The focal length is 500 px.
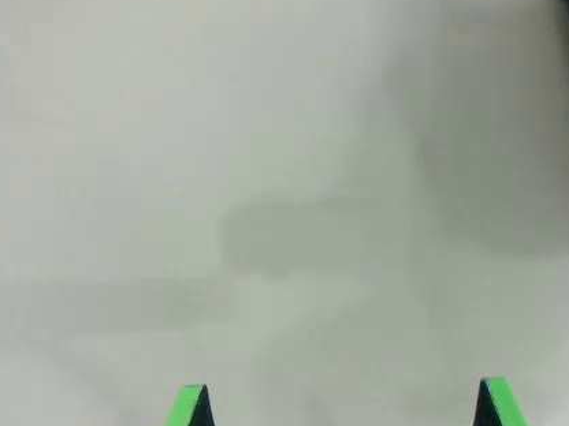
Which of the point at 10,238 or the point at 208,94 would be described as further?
the point at 10,238

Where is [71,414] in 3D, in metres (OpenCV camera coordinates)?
(-0.135, 0.121, 0.271)

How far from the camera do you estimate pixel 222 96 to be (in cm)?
20.7

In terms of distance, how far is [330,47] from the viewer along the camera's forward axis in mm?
198

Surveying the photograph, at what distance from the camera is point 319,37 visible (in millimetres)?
197

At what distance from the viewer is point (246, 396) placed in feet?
0.848

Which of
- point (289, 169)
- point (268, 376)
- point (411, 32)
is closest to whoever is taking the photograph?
point (411, 32)

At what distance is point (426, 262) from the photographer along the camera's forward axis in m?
0.228

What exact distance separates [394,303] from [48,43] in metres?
0.206

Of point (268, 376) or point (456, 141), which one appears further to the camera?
point (268, 376)

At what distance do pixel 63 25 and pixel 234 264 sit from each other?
0.138 m

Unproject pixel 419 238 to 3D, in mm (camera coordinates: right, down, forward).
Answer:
(62, 11, 224)

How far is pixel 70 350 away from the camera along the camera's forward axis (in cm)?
25.4

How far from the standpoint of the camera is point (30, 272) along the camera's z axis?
239 millimetres

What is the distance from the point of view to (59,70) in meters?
0.205

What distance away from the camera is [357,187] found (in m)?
0.218

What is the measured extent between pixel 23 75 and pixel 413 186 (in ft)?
0.618

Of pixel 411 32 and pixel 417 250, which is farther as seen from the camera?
pixel 417 250

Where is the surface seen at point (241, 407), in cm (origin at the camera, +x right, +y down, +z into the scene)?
(-2.6, 10.8, 26.1)

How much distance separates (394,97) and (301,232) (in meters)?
0.073

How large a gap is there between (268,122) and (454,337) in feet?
0.472

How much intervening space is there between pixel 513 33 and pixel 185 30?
0.140 m

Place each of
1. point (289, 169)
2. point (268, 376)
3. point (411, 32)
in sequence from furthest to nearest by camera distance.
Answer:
point (268, 376) → point (289, 169) → point (411, 32)
